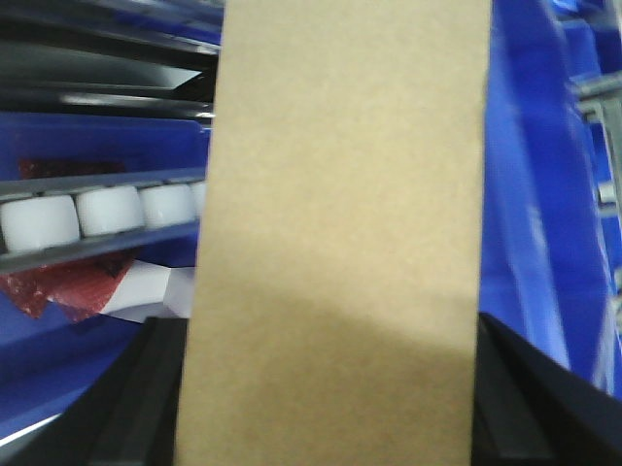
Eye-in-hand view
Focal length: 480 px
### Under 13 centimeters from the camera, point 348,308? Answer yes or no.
yes

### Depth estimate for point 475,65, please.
Estimated at 9.0 centimeters.

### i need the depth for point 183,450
Roughly 8.5 centimeters.

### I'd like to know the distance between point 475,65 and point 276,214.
That's roughly 4.6 centimeters.

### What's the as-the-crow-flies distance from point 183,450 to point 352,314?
Roughly 3.8 centimeters.

